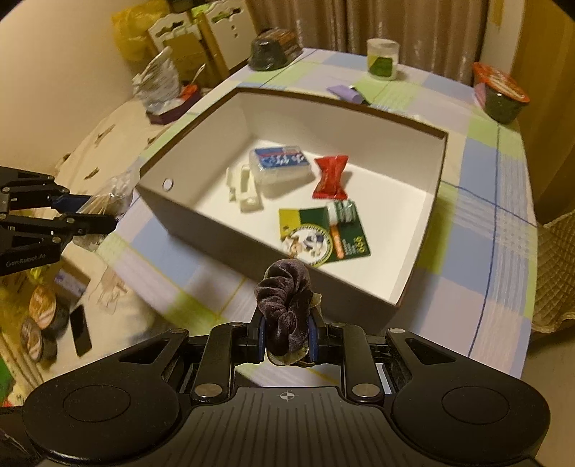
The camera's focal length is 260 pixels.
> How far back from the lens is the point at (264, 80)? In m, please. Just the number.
0.597
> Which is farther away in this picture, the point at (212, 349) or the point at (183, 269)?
point at (183, 269)
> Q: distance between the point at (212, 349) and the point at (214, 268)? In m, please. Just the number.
0.280
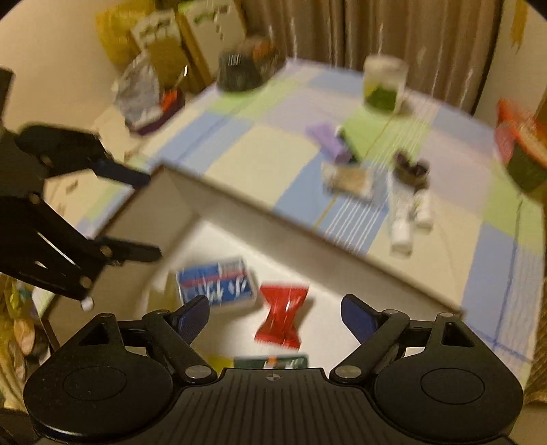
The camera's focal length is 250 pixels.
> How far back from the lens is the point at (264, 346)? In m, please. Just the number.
0.261
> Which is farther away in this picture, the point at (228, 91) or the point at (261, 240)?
point at (228, 91)
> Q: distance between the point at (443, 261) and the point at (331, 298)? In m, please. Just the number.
0.156
